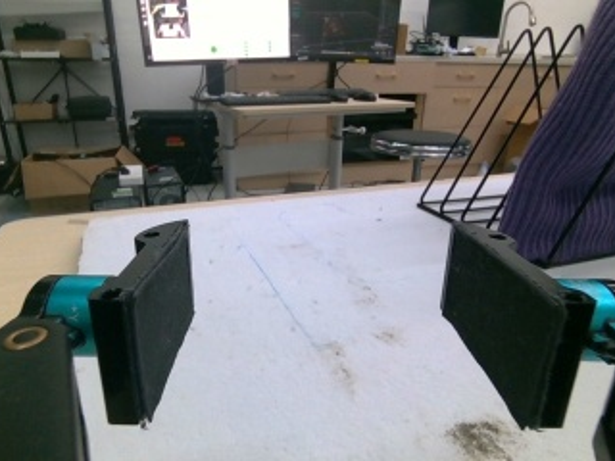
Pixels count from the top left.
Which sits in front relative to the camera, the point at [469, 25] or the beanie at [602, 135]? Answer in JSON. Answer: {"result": "beanie at [602, 135]"}
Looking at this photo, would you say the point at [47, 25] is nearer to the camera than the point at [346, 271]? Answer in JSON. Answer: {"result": false}
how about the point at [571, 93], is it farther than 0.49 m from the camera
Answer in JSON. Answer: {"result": false}
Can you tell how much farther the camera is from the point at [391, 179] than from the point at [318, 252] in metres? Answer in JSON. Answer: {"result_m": 2.63}
